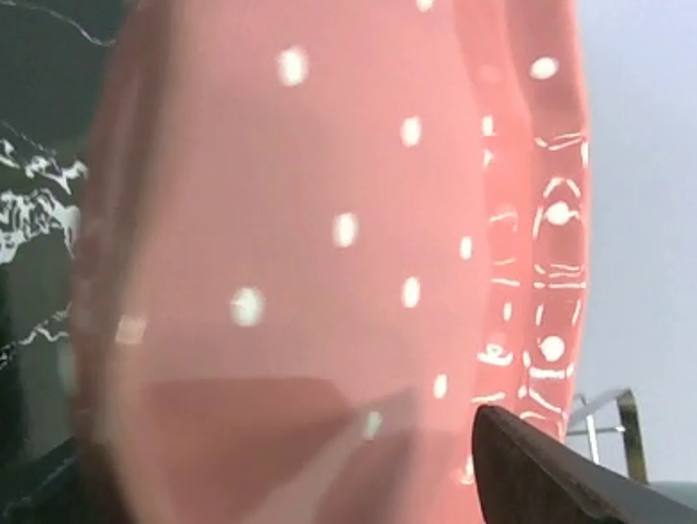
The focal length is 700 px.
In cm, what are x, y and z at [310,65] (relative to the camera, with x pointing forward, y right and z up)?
(10.9, -0.6, 2.9)

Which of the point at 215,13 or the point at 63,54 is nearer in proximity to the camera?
the point at 215,13

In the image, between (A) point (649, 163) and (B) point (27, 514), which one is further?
(A) point (649, 163)

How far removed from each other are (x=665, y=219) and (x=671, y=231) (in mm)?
13

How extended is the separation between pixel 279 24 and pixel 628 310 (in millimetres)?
649

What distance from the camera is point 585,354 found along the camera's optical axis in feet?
2.302

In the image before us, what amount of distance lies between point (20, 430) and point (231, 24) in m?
0.187

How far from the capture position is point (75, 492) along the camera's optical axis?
100 mm

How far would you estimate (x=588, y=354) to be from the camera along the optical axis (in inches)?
27.55

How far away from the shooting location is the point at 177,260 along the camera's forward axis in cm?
8.6

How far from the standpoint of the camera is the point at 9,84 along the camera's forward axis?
0.253 m

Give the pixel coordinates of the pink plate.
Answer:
(345, 251)

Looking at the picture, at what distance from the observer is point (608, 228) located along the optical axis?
697 mm

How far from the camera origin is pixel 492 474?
0.132 metres

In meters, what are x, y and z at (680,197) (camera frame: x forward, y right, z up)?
(0.663, 0.304, 0.058)

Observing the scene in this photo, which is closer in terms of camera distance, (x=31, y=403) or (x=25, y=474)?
(x=25, y=474)

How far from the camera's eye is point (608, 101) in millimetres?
704

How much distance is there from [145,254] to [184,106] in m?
0.019
